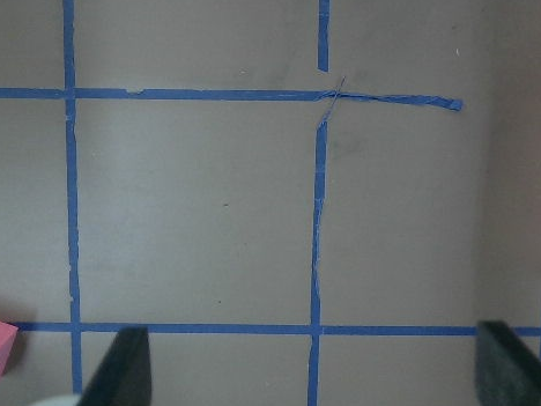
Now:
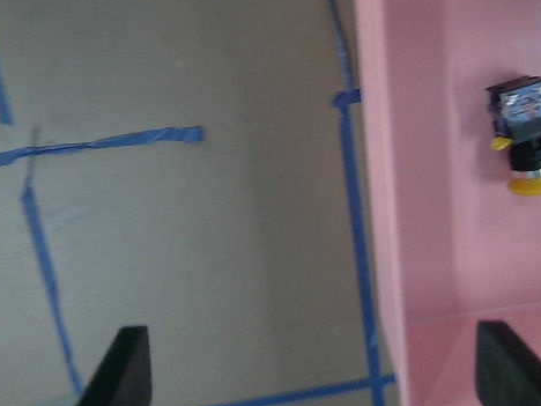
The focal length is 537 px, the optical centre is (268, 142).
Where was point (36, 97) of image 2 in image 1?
[350, 56]
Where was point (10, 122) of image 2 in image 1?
[326, 70]
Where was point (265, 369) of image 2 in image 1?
[462, 304]
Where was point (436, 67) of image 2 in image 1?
out of view
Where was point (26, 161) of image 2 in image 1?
[328, 101]
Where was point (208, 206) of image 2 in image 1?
[451, 161]
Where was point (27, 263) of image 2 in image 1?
[305, 180]
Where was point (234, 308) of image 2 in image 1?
[450, 247]
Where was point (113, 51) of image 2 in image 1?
[414, 33]
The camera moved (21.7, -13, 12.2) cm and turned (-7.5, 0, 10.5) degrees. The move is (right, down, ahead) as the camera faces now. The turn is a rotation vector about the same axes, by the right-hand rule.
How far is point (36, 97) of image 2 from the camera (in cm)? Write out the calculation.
Same point in image 1: (350, 56)
Lens distortion: small
With the camera's turn undone = (350, 56) rotated by (7.5, 0, -10.5) degrees = (328, -32)
Disparity in x = 328 - 36 = 292 px
Pixels from centre = 328 - 268 = 60 px
Depth = (focal length * move right - pixels from centre * move ahead) / disparity = (537 * 21.7 - 60 * 12.2) / 292 = (11652.9 - 732) / 292 = 10920.9 / 292 = 37.4 cm
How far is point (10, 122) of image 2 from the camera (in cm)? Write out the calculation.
Same point in image 1: (326, 70)
Lens distortion: small
With the camera's turn undone = (326, 70) rotated by (7.5, 0, -10.5) degrees = (307, -13)
Disparity in x = 307 - 10 = 297 px
Pixels from centre = 307 - 268 = 39 px
Depth = (focal length * move right - pixels from centre * move ahead) / disparity = (537 * 21.7 - 39 * 12.2) / 297 = (11652.9 - 475.8) / 297 = 11177.1 / 297 = 37.6 cm
